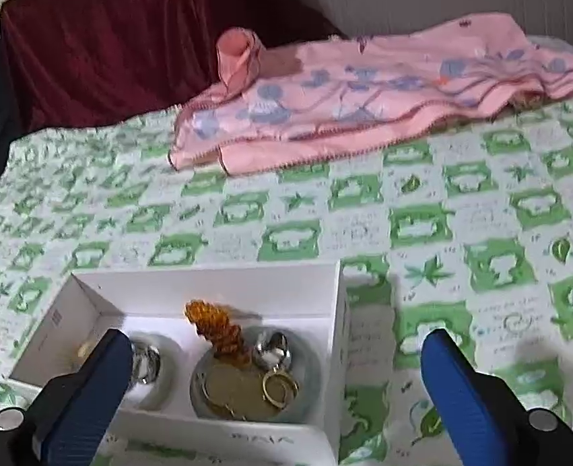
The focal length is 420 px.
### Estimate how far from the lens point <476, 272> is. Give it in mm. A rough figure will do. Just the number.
238

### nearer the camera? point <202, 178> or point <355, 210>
point <355, 210>

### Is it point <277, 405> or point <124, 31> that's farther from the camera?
point <124, 31>

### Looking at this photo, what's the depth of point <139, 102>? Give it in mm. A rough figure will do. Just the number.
598

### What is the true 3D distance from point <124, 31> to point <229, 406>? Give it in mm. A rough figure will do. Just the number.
559

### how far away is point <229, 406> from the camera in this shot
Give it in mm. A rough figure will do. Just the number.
197

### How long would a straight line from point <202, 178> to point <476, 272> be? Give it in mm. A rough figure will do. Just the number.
273

